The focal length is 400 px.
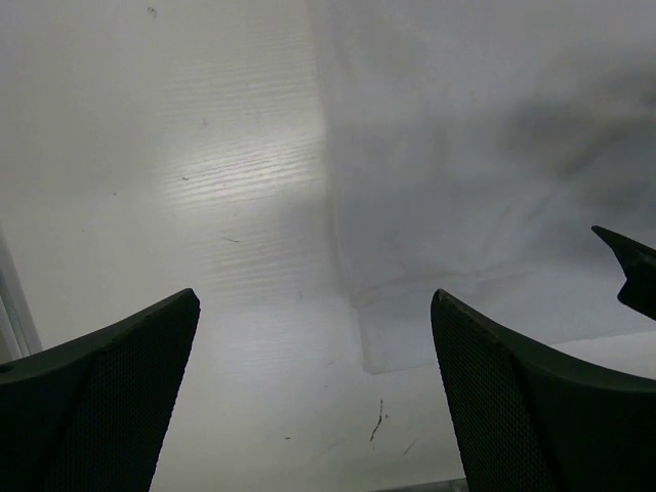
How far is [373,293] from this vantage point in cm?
31.7

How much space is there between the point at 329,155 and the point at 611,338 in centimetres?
27.2

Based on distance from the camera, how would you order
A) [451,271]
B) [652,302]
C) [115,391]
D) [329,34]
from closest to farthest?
1. [115,391]
2. [652,302]
3. [329,34]
4. [451,271]

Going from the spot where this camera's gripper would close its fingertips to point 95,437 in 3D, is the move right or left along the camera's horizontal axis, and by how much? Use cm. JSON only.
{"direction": "left", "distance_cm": 4.3}

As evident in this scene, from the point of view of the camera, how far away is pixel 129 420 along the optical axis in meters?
0.097

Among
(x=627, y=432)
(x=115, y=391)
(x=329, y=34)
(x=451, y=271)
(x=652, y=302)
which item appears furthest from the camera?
(x=451, y=271)

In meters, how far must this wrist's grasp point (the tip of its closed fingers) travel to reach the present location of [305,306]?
0.173

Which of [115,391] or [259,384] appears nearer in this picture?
[115,391]

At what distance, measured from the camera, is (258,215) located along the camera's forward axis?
0.305 metres

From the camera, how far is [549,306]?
0.318 meters

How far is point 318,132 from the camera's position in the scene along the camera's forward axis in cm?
29.2

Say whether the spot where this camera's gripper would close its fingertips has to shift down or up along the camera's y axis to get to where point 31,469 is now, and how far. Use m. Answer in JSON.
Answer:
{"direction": "down", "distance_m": 0.021}

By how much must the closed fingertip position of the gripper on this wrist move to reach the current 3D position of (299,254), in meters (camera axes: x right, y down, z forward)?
(-0.016, -0.013, 0.162)

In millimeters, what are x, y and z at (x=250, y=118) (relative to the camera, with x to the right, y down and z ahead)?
(-56, -95, 290)

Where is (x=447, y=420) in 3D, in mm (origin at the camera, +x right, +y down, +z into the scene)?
(101, 145, 340)

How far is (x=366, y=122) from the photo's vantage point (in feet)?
0.954

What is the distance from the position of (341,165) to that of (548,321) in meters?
0.207

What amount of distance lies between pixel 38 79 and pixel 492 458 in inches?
13.98

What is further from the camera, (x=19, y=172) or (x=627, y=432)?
(x=19, y=172)

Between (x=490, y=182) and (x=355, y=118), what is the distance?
0.111 m

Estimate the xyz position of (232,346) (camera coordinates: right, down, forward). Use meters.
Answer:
(-0.078, 0.079, 0.327)

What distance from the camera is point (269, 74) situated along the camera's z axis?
0.284 m

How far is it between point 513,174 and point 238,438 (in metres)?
0.309

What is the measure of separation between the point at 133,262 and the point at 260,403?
0.154 meters

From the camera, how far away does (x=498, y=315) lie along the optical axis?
1.050 feet

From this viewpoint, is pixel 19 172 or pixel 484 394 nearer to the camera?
pixel 484 394

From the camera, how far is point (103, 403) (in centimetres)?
8.6
